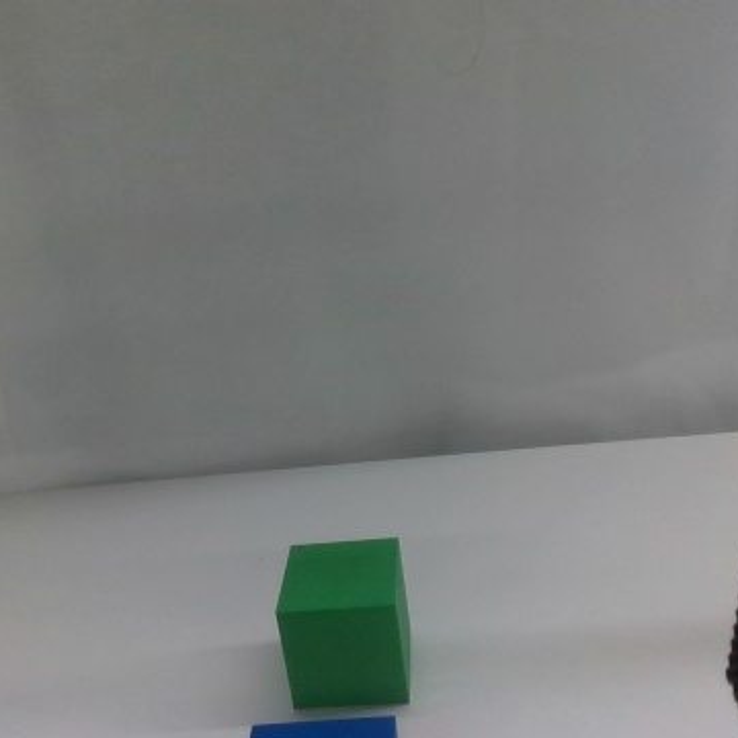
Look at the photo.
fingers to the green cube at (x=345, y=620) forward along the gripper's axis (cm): 21.6
